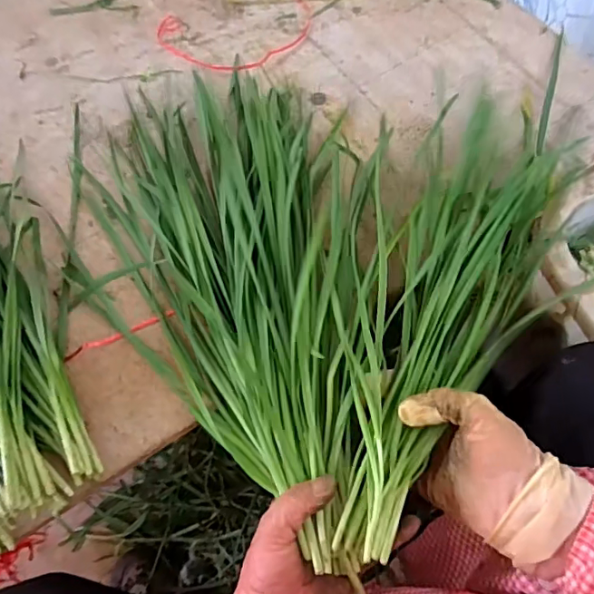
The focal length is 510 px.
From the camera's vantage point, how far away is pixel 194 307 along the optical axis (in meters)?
0.429

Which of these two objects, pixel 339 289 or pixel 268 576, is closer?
pixel 268 576

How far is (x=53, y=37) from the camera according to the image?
594 millimetres

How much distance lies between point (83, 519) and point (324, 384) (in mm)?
556

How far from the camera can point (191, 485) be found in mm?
695

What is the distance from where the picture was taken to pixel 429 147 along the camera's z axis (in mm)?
479

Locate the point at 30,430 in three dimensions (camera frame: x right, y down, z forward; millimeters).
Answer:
(-201, 101, 380)

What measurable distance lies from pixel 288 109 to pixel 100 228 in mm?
222

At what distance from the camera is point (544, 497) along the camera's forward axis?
0.289 meters

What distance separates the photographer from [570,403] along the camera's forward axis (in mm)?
346

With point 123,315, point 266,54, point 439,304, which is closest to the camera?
point 439,304

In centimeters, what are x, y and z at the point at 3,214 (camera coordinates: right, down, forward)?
(-27.7, -7.7, 48.7)

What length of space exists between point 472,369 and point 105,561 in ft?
1.989

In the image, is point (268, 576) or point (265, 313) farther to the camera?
point (265, 313)

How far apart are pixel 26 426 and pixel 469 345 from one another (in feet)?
1.099

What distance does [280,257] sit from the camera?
40.8cm

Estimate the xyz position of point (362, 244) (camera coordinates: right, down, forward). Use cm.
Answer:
(5.8, -4.6, 45.6)

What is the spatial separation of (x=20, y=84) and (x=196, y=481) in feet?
1.719

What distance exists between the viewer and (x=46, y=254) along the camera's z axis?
18.55 inches

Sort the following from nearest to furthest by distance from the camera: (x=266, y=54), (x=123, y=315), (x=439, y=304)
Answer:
(x=439, y=304) < (x=123, y=315) < (x=266, y=54)

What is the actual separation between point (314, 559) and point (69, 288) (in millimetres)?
307

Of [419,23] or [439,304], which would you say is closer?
[439,304]

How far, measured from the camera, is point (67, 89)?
55.9 centimetres
